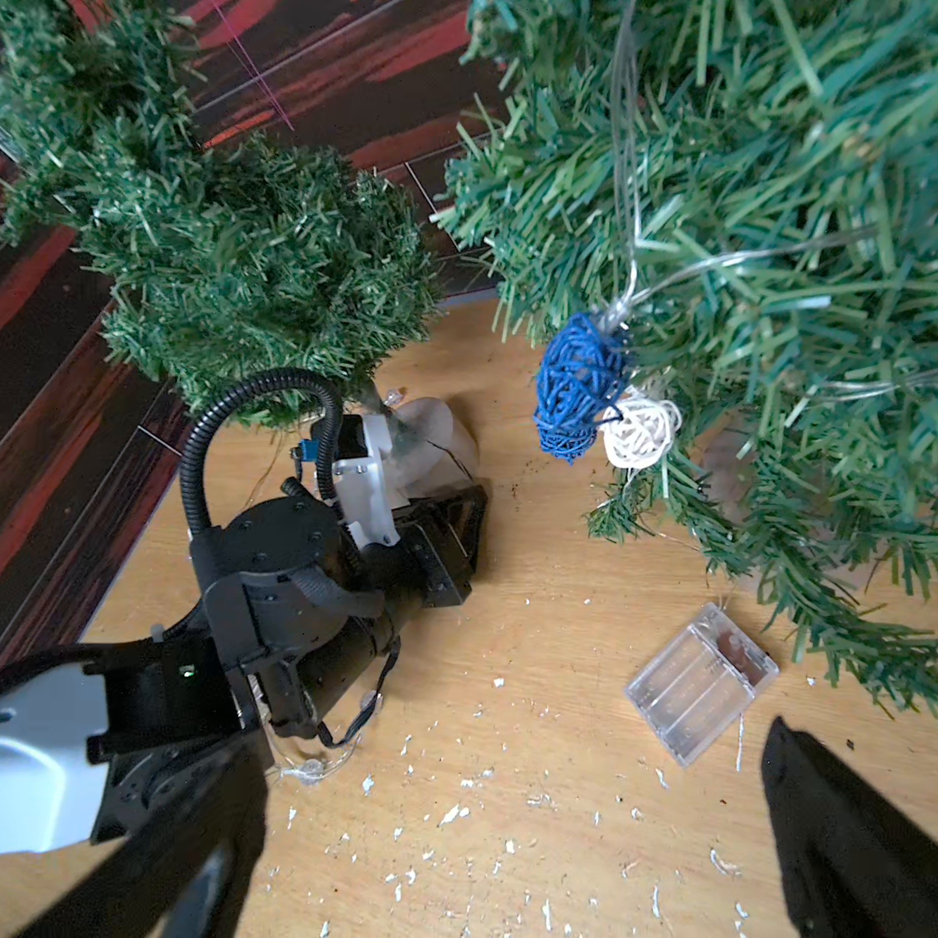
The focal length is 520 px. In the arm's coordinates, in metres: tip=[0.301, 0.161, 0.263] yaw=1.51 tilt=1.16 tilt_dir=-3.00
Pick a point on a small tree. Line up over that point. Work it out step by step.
Small tree: at (258, 248)
Spot straight below the gripper: (706, 852)
Error right in the image ≈ -0.163 m
Error up in the image ≈ 0.257 m
Image right, in the arm's axes = (cos(yaw), sin(yaw)) = (cos(1.51), sin(1.51)) = (0.061, 0.998)
Image up, in the arm's axes = (-sin(yaw), cos(yaw)) = (-0.998, 0.061)
Move = error right * image right + error up * image up = -0.163 * (0.061, 0.998) + 0.257 * (-0.998, 0.061) = (-0.266, -0.147) m
Target = tip + move = (0.301, 0.161) + (-0.266, -0.147) = (0.035, 0.014) m
Length of the move = sqrt((-0.266)^2 + (-0.147)^2) = 0.304 m
Lined up before the move (within 0.02 m)? 0.304 >= 0.02, so no
